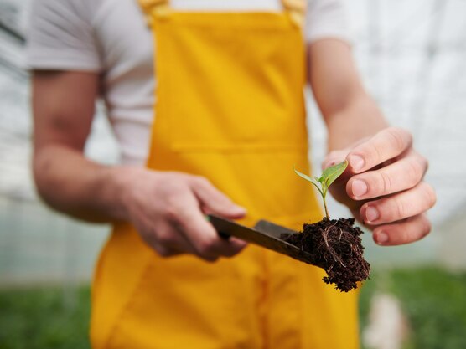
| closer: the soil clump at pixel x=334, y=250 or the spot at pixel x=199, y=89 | The soil clump at pixel x=334, y=250 |
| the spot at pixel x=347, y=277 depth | 60.2 cm |
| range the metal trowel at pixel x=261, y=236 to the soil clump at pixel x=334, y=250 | 8.5 cm |
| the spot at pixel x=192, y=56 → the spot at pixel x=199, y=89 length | 3.8 cm |
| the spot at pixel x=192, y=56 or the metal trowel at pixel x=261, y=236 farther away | The spot at pixel x=192, y=56 |
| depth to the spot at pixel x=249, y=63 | 90.8 cm |
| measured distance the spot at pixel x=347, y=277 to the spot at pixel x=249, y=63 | 37.7 cm |
